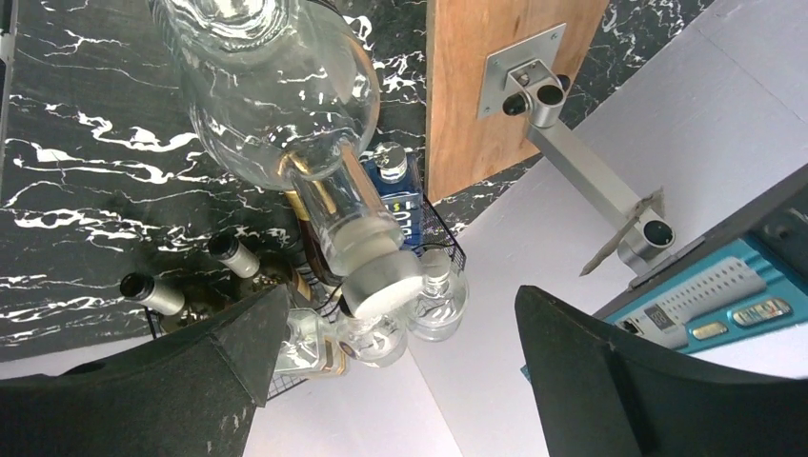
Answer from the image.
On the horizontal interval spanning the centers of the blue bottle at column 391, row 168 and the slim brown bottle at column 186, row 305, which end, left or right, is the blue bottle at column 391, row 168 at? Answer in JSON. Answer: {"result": "right"}
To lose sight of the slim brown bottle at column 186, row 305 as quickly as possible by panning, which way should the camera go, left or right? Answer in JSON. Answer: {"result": "right"}
